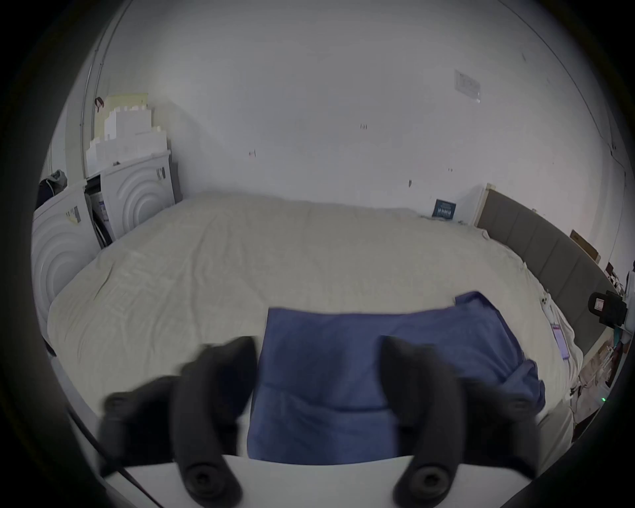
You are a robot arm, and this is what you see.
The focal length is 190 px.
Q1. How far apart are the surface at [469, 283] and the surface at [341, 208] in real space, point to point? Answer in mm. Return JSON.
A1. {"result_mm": 699}

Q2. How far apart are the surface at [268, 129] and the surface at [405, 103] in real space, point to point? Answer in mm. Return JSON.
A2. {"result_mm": 806}

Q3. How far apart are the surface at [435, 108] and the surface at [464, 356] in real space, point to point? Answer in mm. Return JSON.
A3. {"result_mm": 1232}

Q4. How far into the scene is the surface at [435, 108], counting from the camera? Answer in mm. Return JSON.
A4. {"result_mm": 740}

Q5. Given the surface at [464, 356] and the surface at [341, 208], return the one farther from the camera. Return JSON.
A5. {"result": "surface at [341, 208]"}

